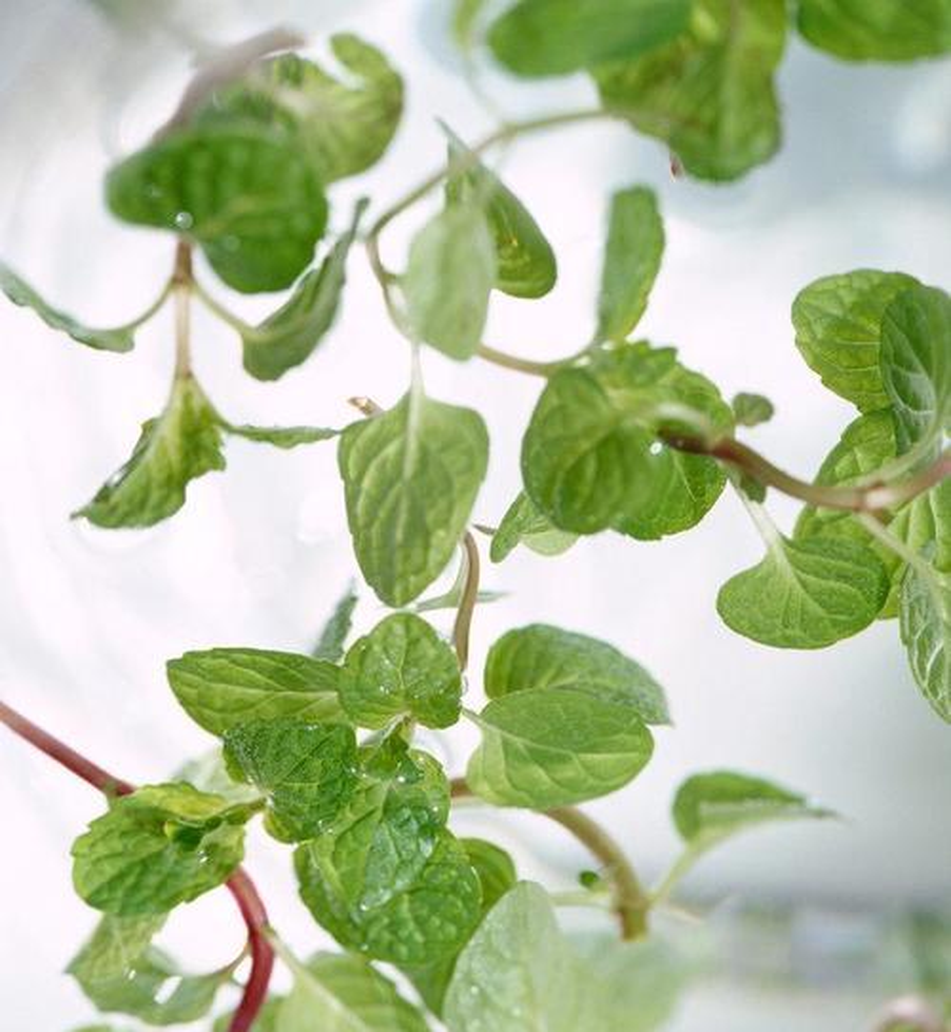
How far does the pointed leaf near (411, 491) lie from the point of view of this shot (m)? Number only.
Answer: 0.342
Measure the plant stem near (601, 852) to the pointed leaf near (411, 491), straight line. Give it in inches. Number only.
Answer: 4.2
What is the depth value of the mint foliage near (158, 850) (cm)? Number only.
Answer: 38.5
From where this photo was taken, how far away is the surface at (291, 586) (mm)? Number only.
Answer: 564
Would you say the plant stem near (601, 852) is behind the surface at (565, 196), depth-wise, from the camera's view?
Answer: no
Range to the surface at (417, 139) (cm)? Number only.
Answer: 53.0
